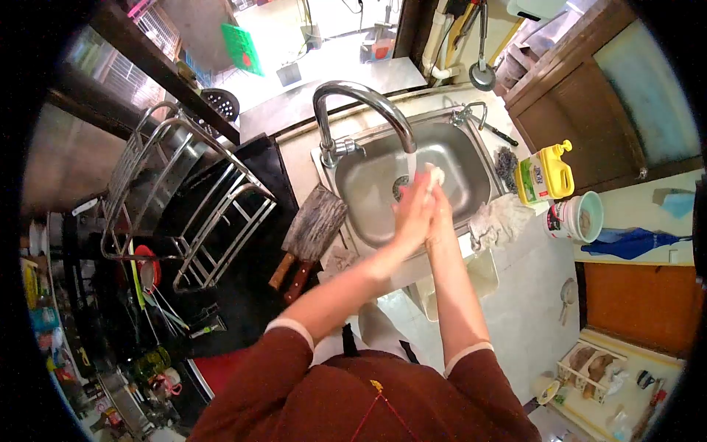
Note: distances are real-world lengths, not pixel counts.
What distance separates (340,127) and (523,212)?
634mm

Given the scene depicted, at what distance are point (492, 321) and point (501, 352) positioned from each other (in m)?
0.397

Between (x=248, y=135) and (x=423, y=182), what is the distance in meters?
0.574

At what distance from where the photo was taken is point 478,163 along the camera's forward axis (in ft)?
2.334

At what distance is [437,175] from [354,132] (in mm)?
320

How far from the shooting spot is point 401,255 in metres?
0.375

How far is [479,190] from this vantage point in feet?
2.343

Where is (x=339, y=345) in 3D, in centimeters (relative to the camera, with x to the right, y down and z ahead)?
(-7.0, 29.7, 53.5)

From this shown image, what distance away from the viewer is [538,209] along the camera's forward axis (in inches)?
23.92

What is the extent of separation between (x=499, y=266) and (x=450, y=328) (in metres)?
1.318

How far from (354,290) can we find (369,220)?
0.411 m

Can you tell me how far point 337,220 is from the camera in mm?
584

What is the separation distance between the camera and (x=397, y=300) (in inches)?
53.00

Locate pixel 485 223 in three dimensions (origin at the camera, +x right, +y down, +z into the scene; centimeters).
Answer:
(32.6, -2.1, 56.1)

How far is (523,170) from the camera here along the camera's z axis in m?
0.557

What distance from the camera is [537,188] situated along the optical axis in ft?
1.668

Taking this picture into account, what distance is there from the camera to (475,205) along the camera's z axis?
716 mm

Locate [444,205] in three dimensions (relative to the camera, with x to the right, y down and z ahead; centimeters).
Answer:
(14.3, -4.7, 39.6)
